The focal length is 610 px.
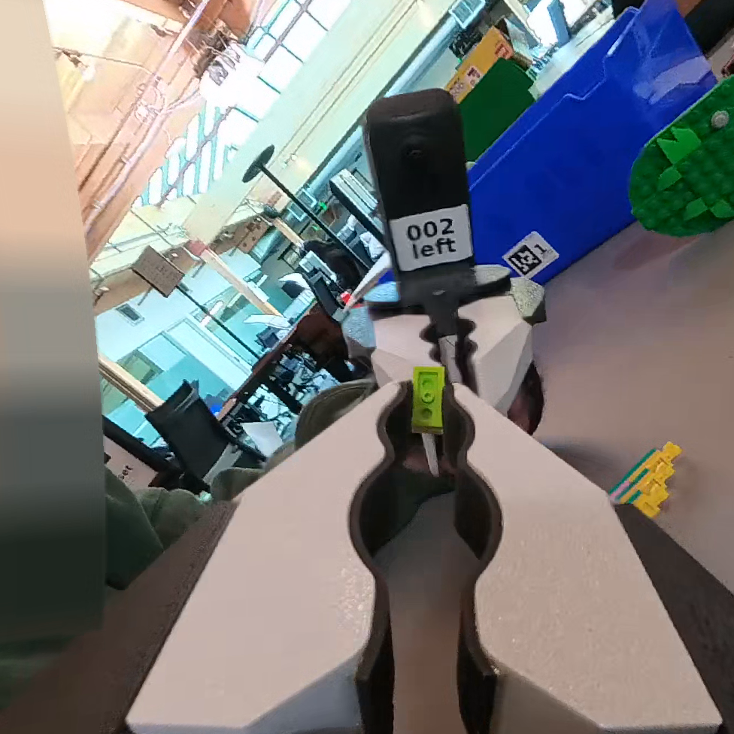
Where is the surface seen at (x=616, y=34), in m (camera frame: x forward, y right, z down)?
(0.566, 0.229, -0.293)

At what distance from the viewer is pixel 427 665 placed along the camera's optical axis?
24.3 centimetres

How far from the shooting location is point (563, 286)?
0.476 m

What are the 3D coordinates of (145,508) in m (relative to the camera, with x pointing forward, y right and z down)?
(0.412, -0.144, 0.098)

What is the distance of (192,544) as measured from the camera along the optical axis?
0.290 ft

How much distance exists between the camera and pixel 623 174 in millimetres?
436

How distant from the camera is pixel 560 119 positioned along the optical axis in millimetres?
429

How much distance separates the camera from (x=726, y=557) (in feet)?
0.535

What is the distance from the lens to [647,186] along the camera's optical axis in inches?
13.13

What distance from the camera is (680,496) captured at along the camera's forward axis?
0.198 meters

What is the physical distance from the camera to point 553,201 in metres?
0.470

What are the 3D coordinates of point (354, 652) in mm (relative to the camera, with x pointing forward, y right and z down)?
(69, -1, 34)
